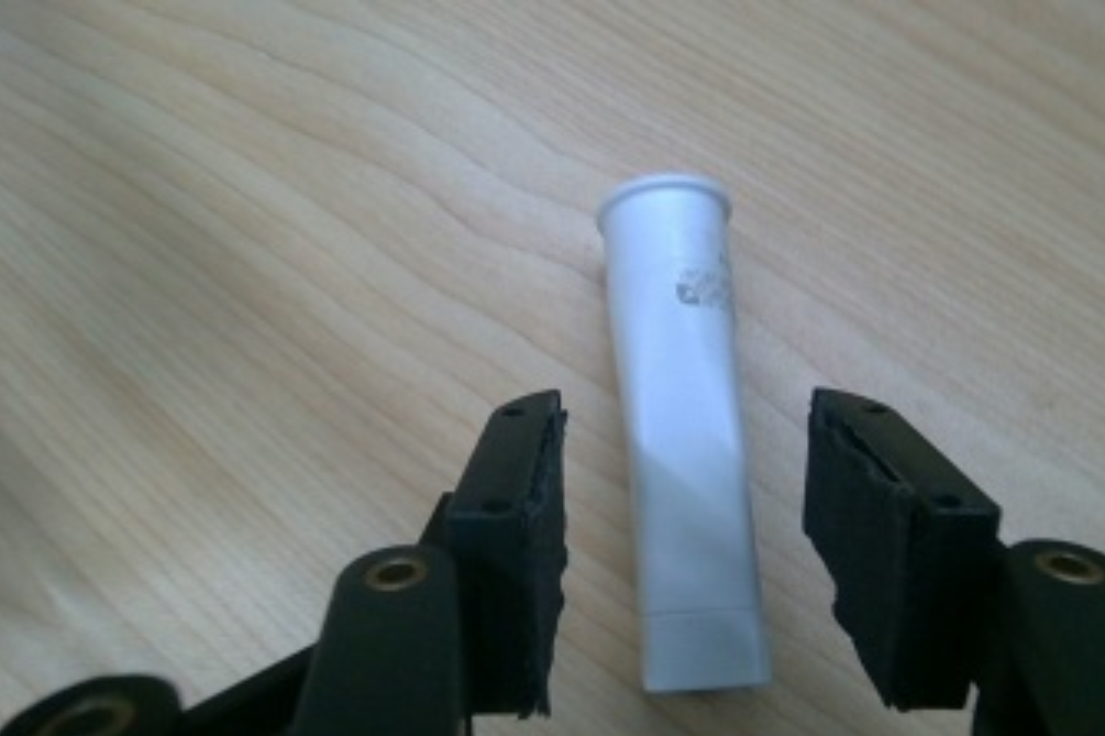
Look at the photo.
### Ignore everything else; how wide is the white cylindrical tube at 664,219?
The white cylindrical tube at 664,219: about 19 mm.

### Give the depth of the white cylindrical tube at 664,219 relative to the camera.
Roughly 129 mm.

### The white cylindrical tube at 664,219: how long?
It measures roughly 87 mm.

